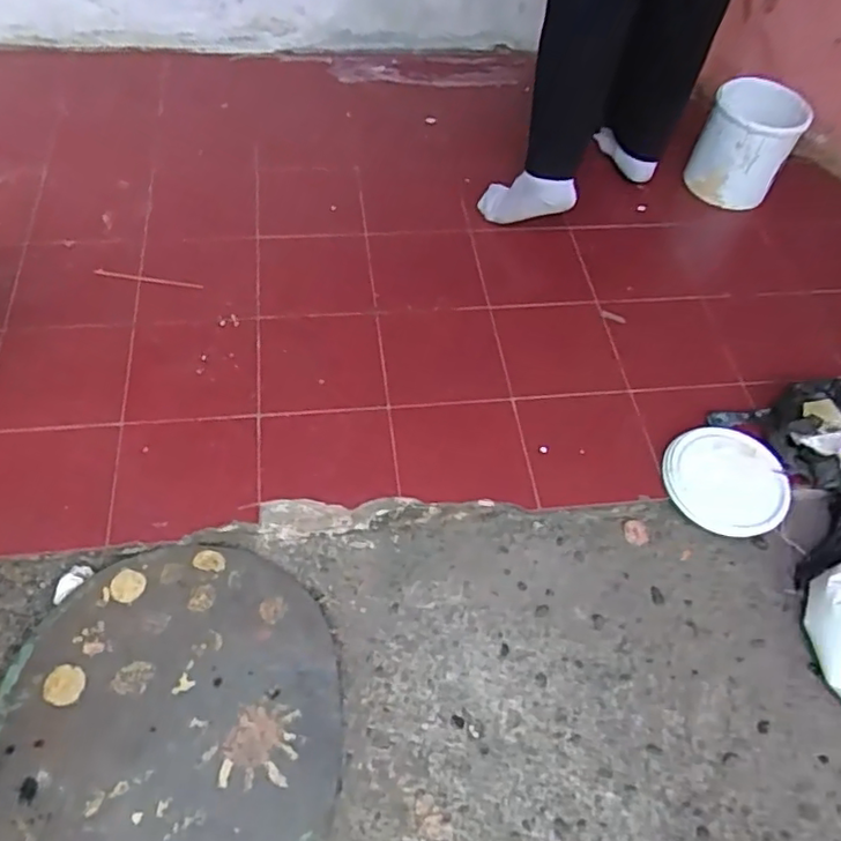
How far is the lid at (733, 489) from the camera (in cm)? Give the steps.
Endpoints: (662, 482), (790, 483)
Actual size ≈ 19.5 cm
Size in the image = sqrt((790 - 662)^2 + (483 - 482)^2) = 128 px
Focal length ≈ 700 px
Depth = focal length * actual size / size in the image = 700 * 19.5 / 128 = 106.6 cm
